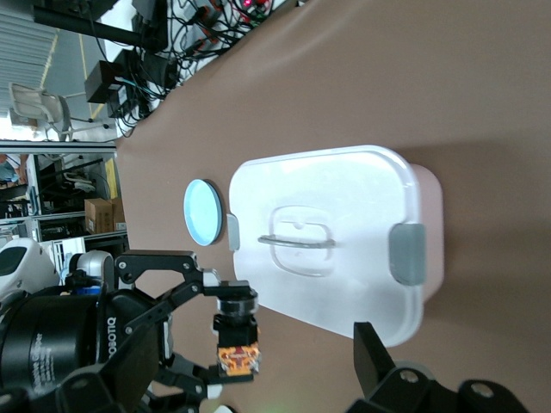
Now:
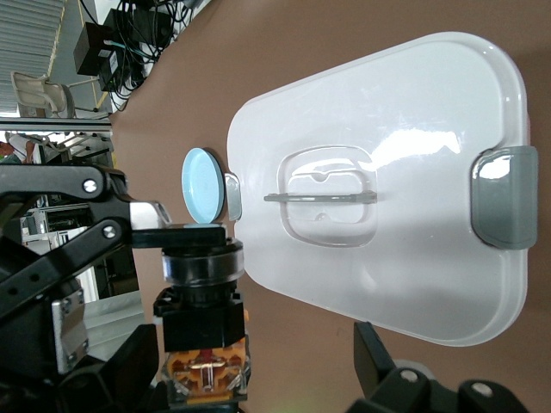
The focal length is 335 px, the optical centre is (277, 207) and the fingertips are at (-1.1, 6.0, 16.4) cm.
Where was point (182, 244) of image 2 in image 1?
[228, 294]
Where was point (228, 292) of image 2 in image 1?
[249, 318]
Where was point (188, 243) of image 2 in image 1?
[231, 293]
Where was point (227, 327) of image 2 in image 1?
[249, 336]
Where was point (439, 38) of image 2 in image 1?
[371, 149]
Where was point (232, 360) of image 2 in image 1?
[251, 353]
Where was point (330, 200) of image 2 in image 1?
[304, 247]
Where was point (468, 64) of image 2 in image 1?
[387, 170]
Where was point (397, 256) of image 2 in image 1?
[348, 286]
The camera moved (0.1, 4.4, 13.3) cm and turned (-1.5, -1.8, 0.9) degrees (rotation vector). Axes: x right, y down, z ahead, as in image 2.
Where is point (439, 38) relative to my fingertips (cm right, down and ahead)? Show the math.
Match in image 1: (371, 149)
Lens distortion: small
With the camera's turn undone = (371, 149) rotated by (1.5, 1.8, -0.9) degrees = (382, 138)
Disparity in y = 138 - 38 = 100 px
Pixels from centre = 138 - 207 = -69 px
Depth = (focal length * move down - pixels from centre * move ahead) / disparity = (335 * 4.4 - (-69) * 13.3) / 100 = (1474 - (-917.7)) / 100 = 2391.7 / 100 = 23.9 cm
Right of the camera ≈ 11.7 cm
Down from the camera ≈ -12.3 cm
From the fingertips = (right, down, depth) - fingertips = (11.7, -12.3, 23.9) - (-1.1, 6.0, 16.4) = (12.8, -18.3, 7.5) cm
Is that point where the fingertips would close? no
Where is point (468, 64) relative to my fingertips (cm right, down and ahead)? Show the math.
Match in image 1: (387, 170)
Lens distortion: small
With the camera's turn undone = (387, 170) rotated by (1.5, 1.8, -0.9) degrees = (398, 159)
Disparity in y = 159 - 64 = 95 px
Pixels from centre = 159 - 207 = -48 px
Depth = (focal length * move down - pixels from centre * move ahead) / disparity = (335 * 4.4 - (-48) * 13.3) / 95 = (1474 - (-638.4)) / 95 = 2112.4 / 95 = 22.2 cm
Right of the camera ≈ 12.9 cm
Down from the camera ≈ -9.7 cm
From the fingertips = (right, down, depth) - fingertips = (12.9, -9.7, 22.2) - (-1.1, 6.0, 16.4) = (14.0, -15.7, 5.8) cm
Is that point where the fingertips would close? no
